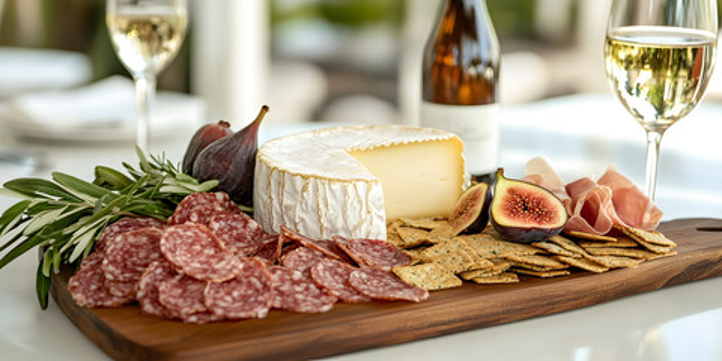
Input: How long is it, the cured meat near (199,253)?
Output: That's around 5.3 cm.
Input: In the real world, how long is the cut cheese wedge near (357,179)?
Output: Estimated 15.6 cm.
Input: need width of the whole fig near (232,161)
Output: Somewhere near 4.0 cm.
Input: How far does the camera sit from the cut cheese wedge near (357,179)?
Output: Close to 97.6 cm.
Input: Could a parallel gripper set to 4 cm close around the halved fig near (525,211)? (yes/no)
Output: No.
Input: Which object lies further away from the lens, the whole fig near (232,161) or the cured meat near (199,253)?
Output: The whole fig.
